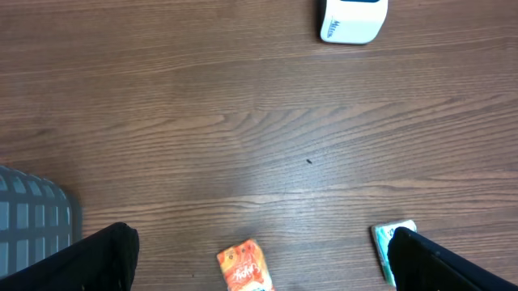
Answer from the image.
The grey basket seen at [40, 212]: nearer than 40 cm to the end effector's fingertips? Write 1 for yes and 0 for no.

1

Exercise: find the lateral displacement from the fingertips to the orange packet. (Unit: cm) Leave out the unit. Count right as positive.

-2.3

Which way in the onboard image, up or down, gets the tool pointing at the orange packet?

down

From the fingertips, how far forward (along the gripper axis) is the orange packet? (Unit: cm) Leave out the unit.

15.8

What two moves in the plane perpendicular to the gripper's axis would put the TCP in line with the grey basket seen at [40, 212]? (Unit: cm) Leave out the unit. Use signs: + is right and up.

[-22.0, -10.3]

